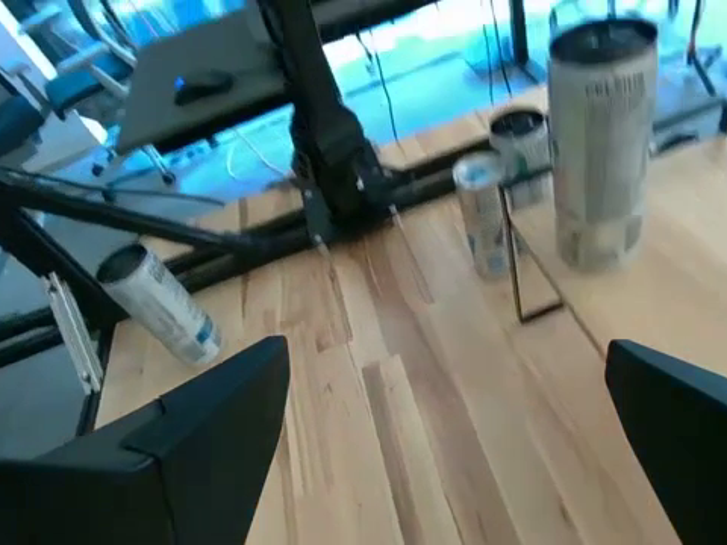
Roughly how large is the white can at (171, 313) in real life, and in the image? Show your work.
Real span: about 15.7 cm
Edges: (112, 254), (214, 356)
Apparent span = sqrt((214 - 112)^2 + (356 - 254)^2) = 144 px
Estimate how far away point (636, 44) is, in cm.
25.2
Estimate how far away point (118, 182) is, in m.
2.797
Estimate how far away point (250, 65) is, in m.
1.020
